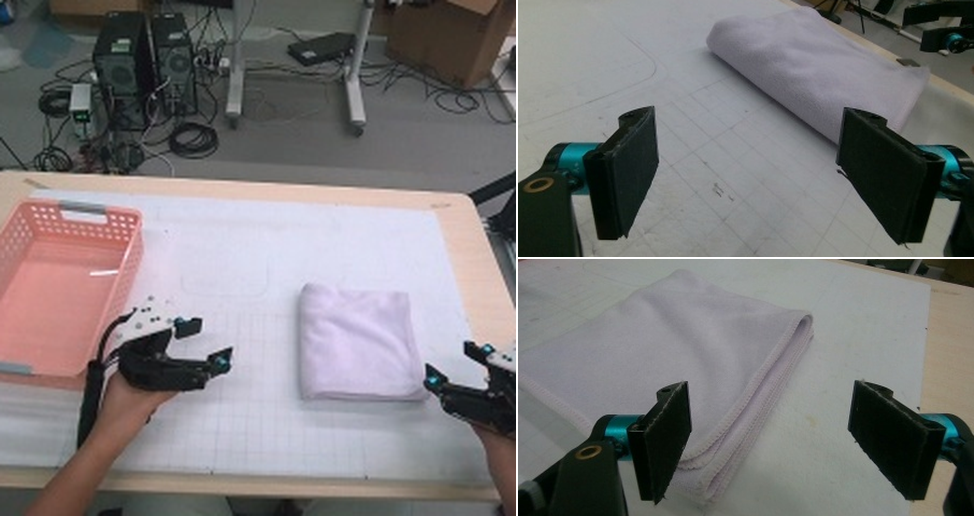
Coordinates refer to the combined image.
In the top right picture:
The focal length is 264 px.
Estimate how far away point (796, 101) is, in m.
0.223
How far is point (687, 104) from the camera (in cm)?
21.5
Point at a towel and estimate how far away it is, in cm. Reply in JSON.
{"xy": [817, 68], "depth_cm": 24.0}
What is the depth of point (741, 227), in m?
0.148
